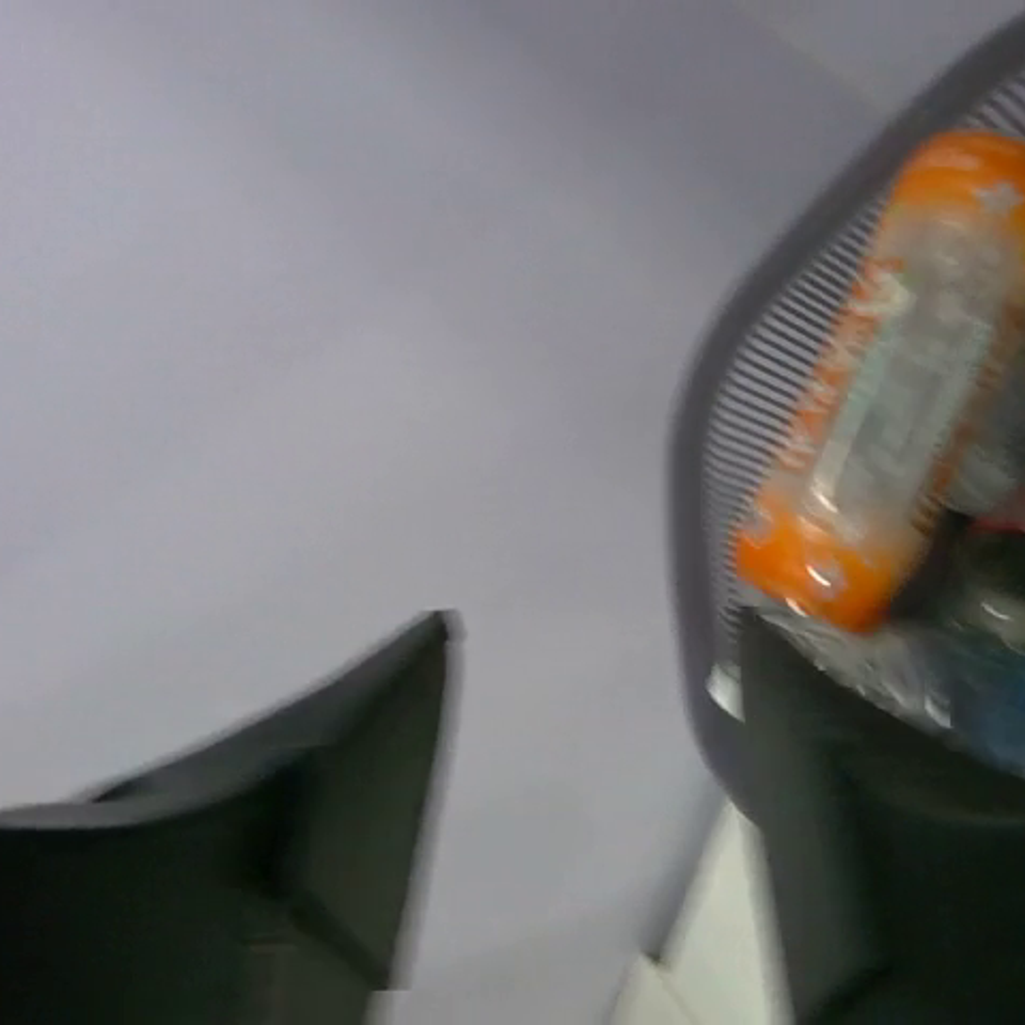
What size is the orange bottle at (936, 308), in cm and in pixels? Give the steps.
True span ~ 17.0 cm
Endpoints: (794, 607), (1017, 141)
Span in pixels = sqrt((1017 - 794)**2 + (607 - 141)**2) = 517 px
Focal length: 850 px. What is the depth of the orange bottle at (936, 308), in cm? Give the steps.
Distance = focal length * true span / span in pixels = 850 * 17.0 / 517 = 27.9 cm
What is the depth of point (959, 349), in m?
0.270
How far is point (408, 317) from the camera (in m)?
0.540
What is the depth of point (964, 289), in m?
0.271
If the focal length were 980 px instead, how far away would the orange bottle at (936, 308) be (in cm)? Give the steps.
Distance = focal length * true span / span in pixels = 980 * 17.0 / 517 = 32.2 cm
